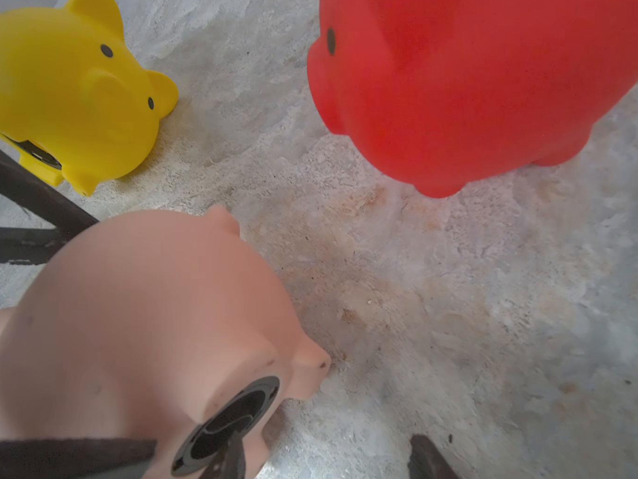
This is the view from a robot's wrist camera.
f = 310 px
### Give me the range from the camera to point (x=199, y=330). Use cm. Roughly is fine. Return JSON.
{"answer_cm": 9}

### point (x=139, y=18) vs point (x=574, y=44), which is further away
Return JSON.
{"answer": "point (x=139, y=18)"}

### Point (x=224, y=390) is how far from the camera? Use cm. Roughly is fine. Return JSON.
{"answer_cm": 8}

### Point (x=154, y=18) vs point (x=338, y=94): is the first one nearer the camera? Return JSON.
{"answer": false}

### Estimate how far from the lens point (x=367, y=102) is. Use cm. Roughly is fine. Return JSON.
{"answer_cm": 11}

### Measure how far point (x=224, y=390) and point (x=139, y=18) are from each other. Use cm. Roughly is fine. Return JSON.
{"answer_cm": 43}

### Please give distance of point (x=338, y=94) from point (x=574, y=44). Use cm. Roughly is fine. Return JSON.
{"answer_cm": 7}

